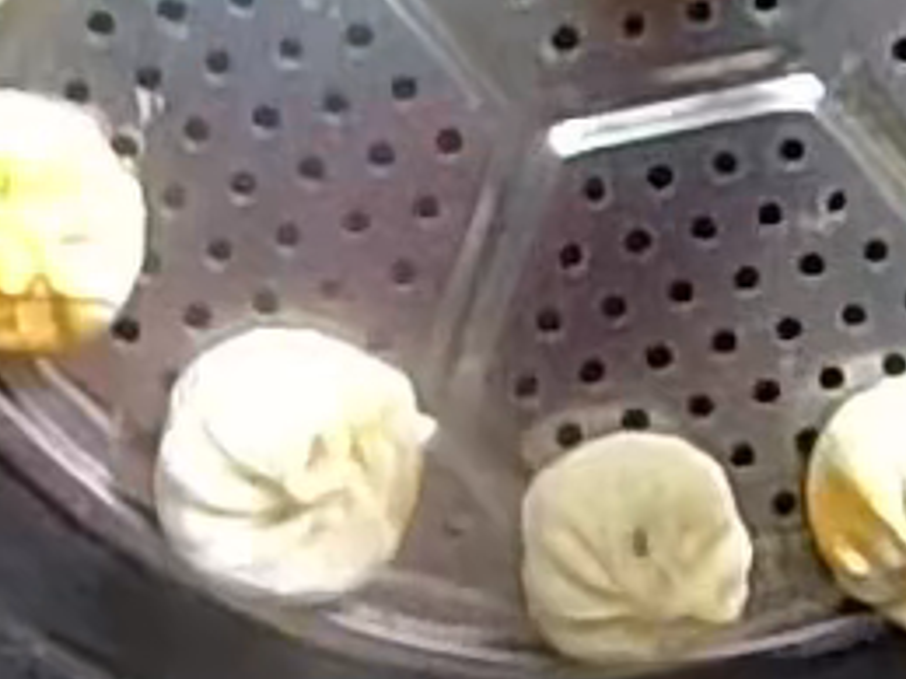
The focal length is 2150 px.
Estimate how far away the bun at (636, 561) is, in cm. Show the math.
Edges: (636, 431), (636, 667)
True size ≈ 6.1 cm
Size in pixels = 667 - 431 = 236 px
Depth = focal length × true size / size in pixels = 2150 × 6.1 / 236 = 55.6 cm
